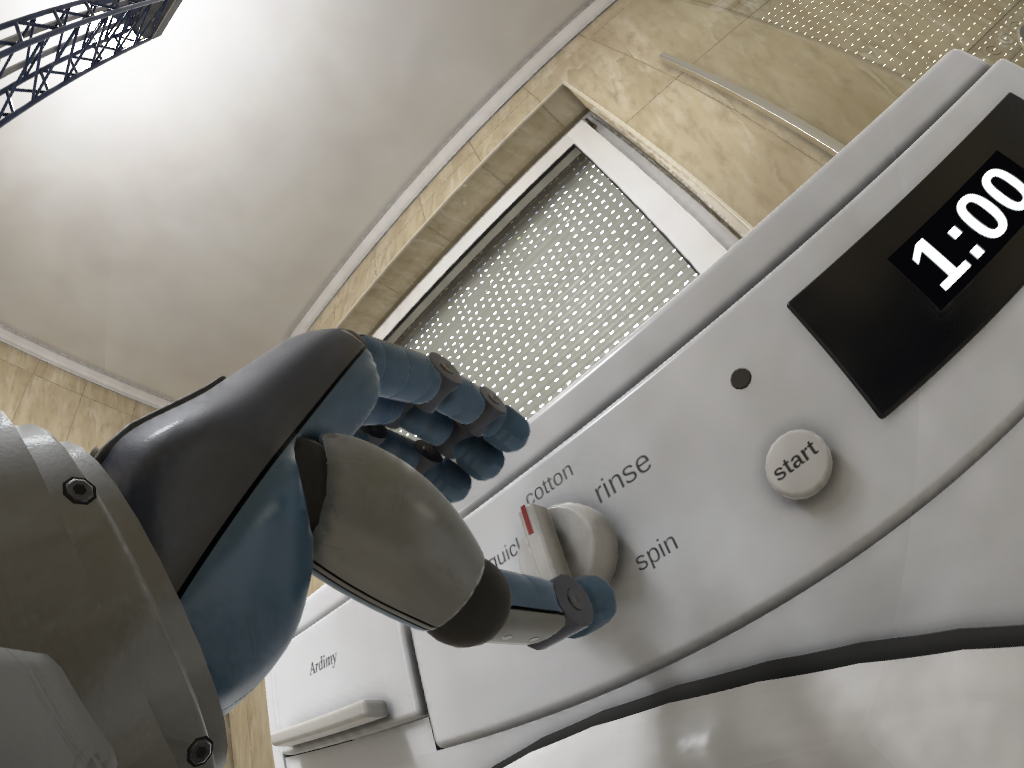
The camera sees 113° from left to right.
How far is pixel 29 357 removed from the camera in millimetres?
1819

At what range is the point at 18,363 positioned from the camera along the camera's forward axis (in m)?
1.748

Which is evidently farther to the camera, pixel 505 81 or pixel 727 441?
pixel 505 81

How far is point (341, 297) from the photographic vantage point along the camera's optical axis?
214.9 cm

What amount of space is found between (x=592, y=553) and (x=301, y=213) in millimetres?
2127

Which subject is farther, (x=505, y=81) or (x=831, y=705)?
(x=505, y=81)

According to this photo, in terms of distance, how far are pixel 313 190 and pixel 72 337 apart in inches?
58.85

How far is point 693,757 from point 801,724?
0.030m

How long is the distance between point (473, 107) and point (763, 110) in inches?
48.96

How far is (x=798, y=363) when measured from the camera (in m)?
0.160

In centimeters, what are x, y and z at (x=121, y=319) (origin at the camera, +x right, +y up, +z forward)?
(-186.4, 30.8, 197.7)

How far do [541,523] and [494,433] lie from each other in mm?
43

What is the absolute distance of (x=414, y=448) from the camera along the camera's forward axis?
171mm

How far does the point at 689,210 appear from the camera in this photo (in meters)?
1.190

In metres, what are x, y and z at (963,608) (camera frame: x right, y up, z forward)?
(0.126, -0.063, 0.096)

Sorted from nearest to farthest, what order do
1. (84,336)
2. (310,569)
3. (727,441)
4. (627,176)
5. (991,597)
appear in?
(310,569)
(991,597)
(727,441)
(627,176)
(84,336)

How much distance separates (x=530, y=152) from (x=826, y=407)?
5.877ft

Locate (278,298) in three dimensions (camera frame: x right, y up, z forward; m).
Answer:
(-1.073, 0.393, 2.199)

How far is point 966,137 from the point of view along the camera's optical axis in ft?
0.419

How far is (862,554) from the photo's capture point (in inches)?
4.90

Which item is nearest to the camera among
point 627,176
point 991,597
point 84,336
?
point 991,597

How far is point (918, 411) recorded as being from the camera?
0.124m

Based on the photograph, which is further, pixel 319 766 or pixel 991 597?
pixel 319 766
